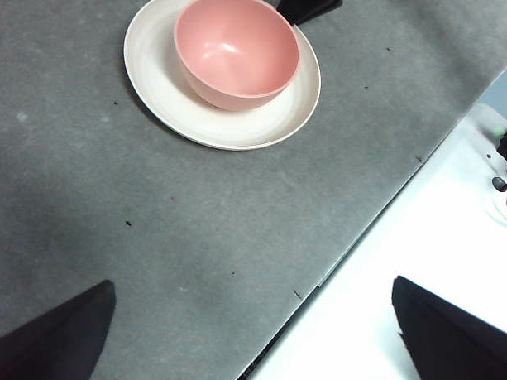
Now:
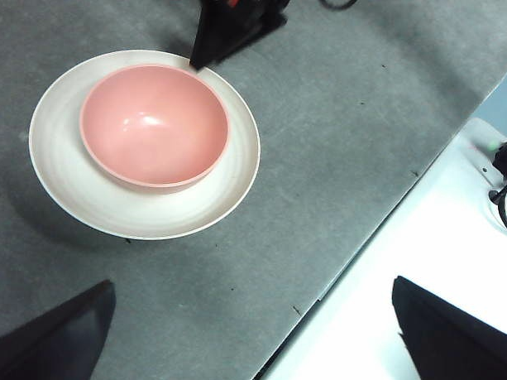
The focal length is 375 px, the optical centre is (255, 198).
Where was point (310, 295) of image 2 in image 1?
[311, 279]
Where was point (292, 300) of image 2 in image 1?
[293, 285]
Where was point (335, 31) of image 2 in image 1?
[339, 12]
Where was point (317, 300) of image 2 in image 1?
[316, 286]
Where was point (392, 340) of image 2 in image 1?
[392, 325]
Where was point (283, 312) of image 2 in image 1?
[283, 296]
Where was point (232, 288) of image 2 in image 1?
[233, 272]
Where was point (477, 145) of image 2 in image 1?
[482, 130]
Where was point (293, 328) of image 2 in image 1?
[293, 312]
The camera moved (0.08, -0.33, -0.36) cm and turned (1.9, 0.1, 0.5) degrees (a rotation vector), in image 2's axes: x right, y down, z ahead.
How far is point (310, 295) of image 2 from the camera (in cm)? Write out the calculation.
Match in image 1: (311, 279)
Lens distortion: small
Without the rotation = (311, 279) rotated by (-1.9, -0.1, -0.5) degrees = (312, 292)
Disparity in y = 292 - 295 = -3 px, too small to triangulate
Depth by eye ~ 34.3 cm
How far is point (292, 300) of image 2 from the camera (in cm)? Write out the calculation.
Match in image 1: (293, 285)
Lens distortion: small
Without the rotation = (293, 285) rotated by (-1.9, -0.1, -0.5) degrees = (293, 298)
Disparity in y = 298 - 300 = -2 px, too small to triangulate
Depth by eye ~ 33.6 cm
